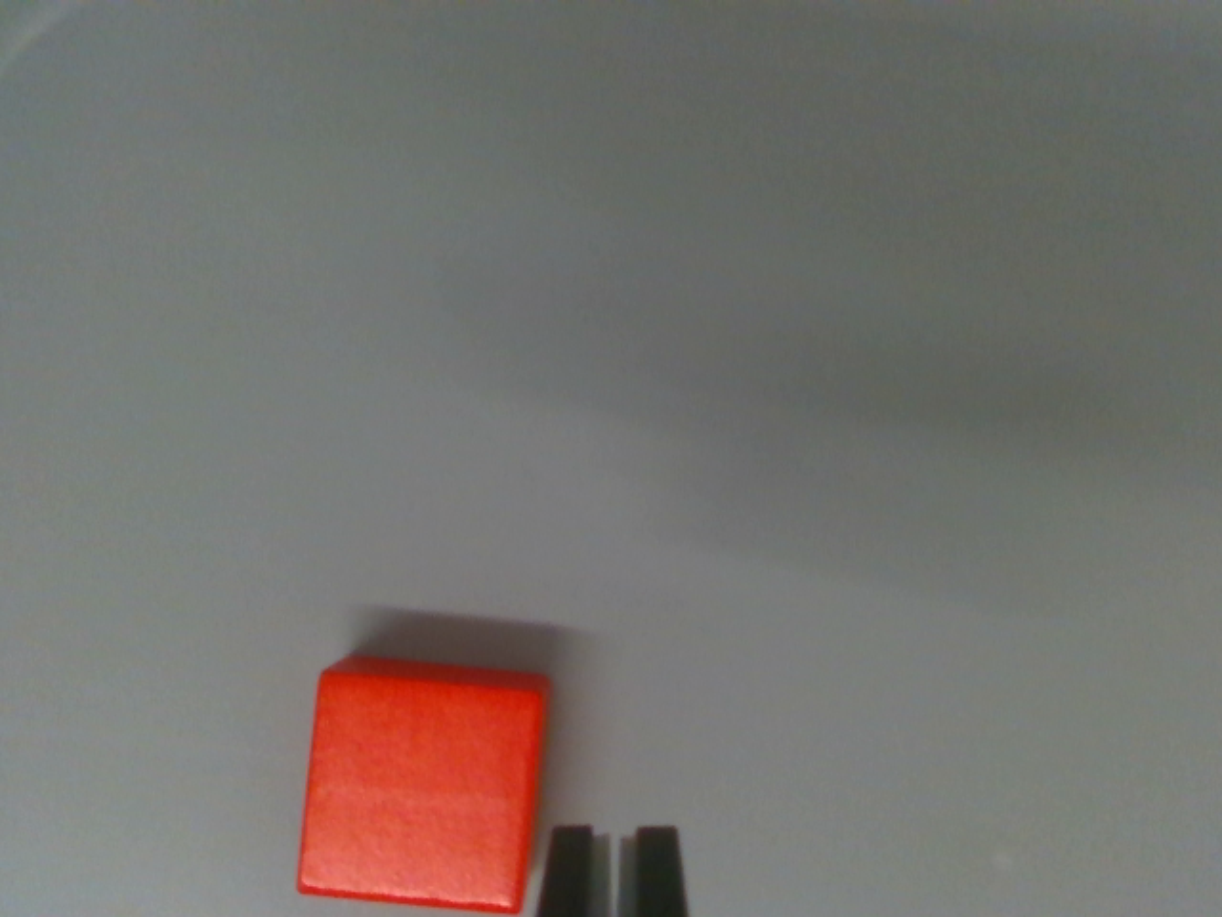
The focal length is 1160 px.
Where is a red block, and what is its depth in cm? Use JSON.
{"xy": [426, 755], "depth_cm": 22.7}
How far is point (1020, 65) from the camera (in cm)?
24.8
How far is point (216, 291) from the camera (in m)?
0.249
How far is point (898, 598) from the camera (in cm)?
24.7
